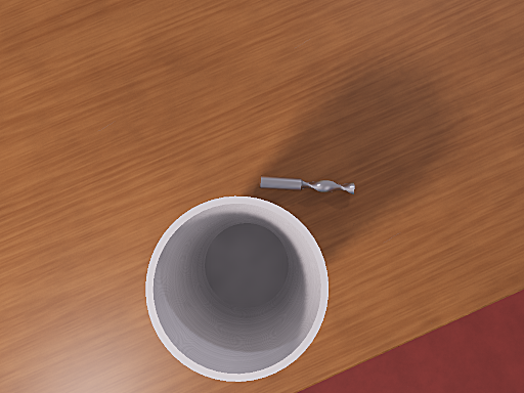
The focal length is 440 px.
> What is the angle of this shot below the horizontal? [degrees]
85 degrees.
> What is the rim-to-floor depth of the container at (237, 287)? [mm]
164 millimetres.
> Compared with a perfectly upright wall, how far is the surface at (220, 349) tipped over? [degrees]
2 degrees.
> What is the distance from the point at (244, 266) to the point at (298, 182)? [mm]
89 millimetres.
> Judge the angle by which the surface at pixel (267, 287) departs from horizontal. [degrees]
0 degrees.
